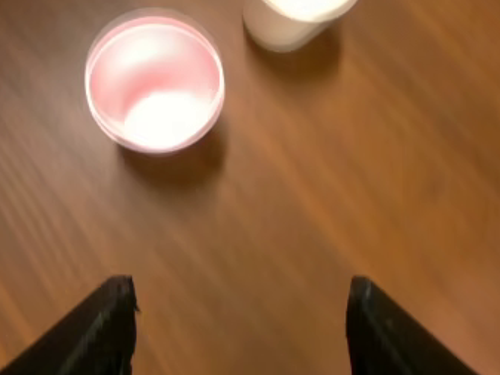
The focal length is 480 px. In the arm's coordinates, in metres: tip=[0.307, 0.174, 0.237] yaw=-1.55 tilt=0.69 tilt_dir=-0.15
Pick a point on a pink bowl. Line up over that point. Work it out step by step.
Pink bowl: at (152, 65)
Going straight down, the gripper lands at: (192, 253)
Gap right in the image ~ -0.033 m
Gap up in the image ~ 0.128 m
Image right, in the arm's axes = (cos(yaw), sin(yaw)) = (cos(-1.55), sin(-1.55)) = (0.021, -1.000)
Image up, in the arm's axes = (-sin(yaw), cos(yaw)) = (1.000, 0.021)
Move = gap right * image right + gap up * image up = -0.033 * (0.021, -1.000) + 0.128 * (1.000, 0.021) = (0.127, 0.036) m
Goal = tip + move = (0.307, 0.174) + (0.127, 0.036) = (0.434, 0.210) m
Length of the move = sqrt(0.127**2 + 0.036**2) = 0.132 m
Already lined up (within 0.02 m)? 0.132 >= 0.02, so no
